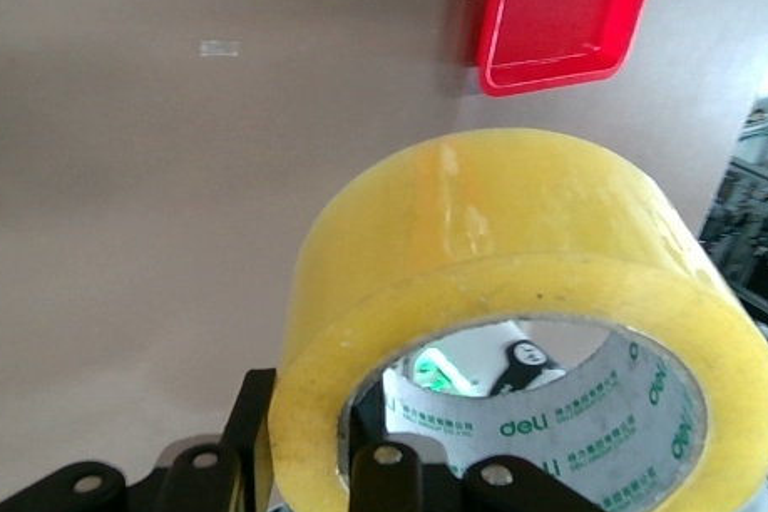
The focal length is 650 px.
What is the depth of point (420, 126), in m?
0.70
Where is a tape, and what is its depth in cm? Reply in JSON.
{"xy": [471, 230], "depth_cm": 12.1}
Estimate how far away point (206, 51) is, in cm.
52.2
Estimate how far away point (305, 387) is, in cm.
12.8
